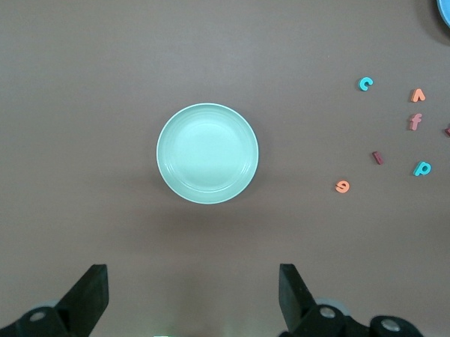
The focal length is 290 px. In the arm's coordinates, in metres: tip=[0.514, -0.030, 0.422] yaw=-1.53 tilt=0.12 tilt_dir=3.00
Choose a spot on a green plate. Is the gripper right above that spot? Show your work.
Green plate: at (207, 147)
Going straight down, the gripper lands at: (212, 147)
Error right in the image ≈ -0.009 m
Error up in the image ≈ 0.000 m
Image right, in the arm's axes = (cos(yaw), sin(yaw)) = (cos(-1.53), sin(-1.53)) = (0.041, -0.999)
Image up, in the arm's axes = (-sin(yaw), cos(yaw)) = (0.999, 0.041)
Move = error right * image right + error up * image up = -0.009 * (0.041, -0.999) + 0.000 * (0.999, 0.041) = (0.000, 0.009) m
New position = tip + move = (0.514, -0.030) + (0.000, 0.009) = (0.514, -0.021) m
Length of the move = sqrt(0.000^2 + 0.009^2) = 0.009 m
Lined up (within 0.02 m)? 0.009 < 0.02, so yes
